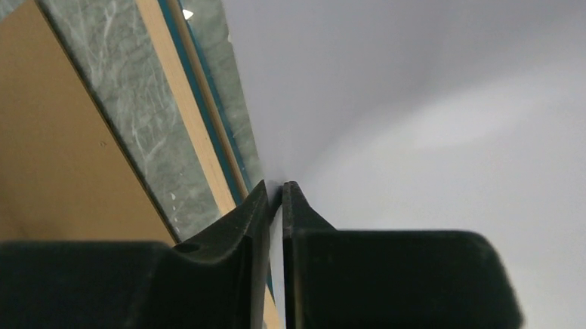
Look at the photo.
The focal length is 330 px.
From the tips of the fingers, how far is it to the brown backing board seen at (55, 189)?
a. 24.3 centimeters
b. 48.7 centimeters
a. 24.3 centimeters
